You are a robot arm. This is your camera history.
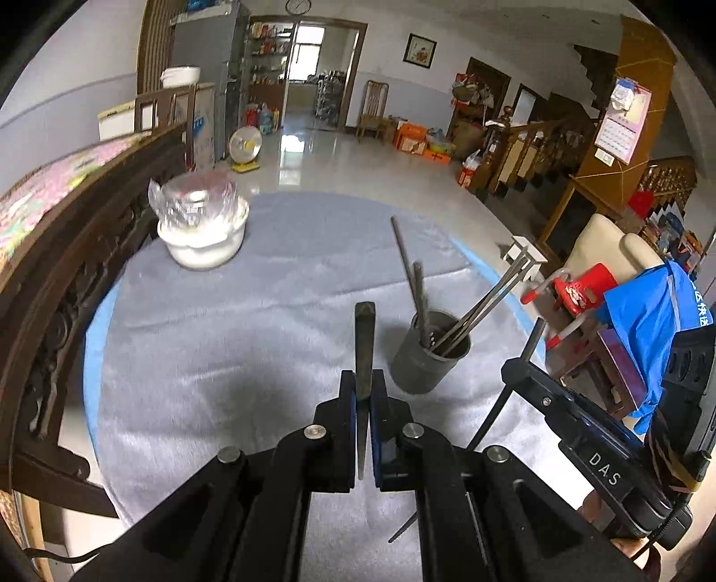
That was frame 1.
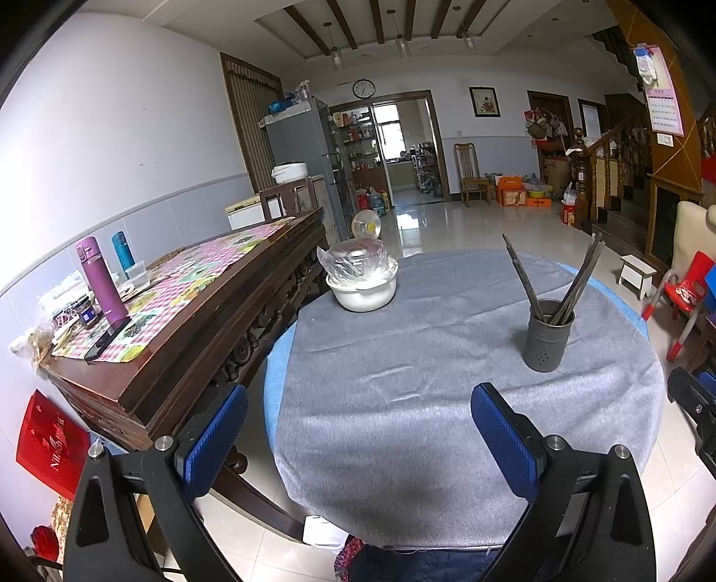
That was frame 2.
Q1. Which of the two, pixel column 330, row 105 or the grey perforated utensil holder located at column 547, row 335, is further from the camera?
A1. pixel column 330, row 105

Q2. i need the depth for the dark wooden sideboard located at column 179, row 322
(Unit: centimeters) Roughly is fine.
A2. 38

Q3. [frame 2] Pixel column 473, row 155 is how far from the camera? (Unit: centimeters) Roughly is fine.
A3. 371

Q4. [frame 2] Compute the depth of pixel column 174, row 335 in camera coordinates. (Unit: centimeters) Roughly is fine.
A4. 35

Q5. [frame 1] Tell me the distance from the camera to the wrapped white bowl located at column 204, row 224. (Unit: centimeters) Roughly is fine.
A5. 39

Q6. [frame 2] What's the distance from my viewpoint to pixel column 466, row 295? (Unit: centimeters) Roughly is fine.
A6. 64

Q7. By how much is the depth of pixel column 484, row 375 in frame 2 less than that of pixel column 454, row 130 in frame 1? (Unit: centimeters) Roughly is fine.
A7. 344

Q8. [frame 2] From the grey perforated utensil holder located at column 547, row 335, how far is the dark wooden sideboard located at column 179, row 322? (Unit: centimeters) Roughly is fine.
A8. 58

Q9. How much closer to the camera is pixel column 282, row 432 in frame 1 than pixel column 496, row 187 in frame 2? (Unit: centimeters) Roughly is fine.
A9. 334

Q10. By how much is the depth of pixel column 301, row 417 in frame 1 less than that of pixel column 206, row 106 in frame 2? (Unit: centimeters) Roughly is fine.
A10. 124

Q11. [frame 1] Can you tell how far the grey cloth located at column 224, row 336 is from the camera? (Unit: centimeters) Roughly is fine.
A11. 38

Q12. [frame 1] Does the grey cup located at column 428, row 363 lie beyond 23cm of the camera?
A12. Yes.

